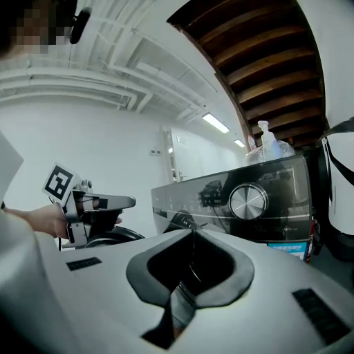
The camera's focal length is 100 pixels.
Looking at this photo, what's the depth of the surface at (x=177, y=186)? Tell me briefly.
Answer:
I'd say 12.4 inches.
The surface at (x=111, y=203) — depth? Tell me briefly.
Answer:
About 7.5 inches from the camera.
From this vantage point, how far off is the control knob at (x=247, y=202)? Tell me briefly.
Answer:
The depth is 5.5 inches.
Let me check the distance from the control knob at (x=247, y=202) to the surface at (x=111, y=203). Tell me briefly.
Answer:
Close to 9.6 inches.
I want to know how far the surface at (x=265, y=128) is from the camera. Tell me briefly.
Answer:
10.8 inches, roughly.
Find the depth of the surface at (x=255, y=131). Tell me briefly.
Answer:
Looks like 48.8 inches.
